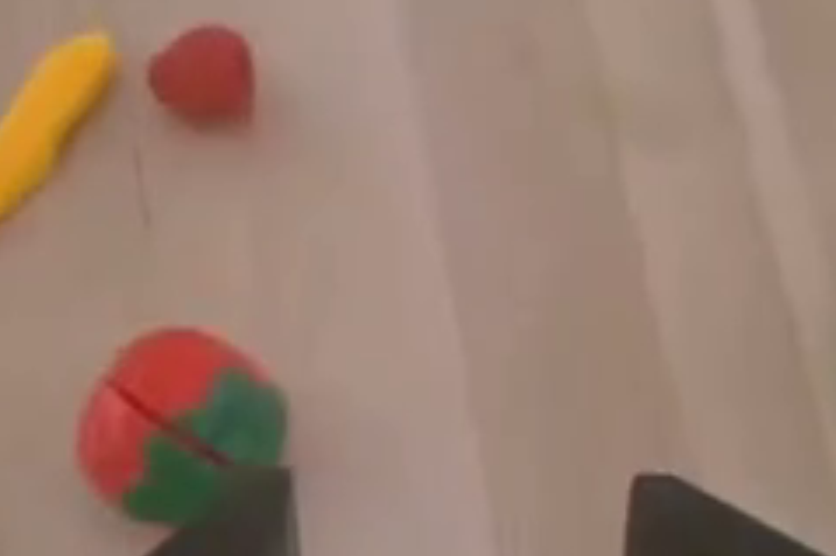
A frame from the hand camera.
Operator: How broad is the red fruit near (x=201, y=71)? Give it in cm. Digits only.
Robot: 2.7
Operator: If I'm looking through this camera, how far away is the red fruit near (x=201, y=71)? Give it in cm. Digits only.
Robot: 28.6
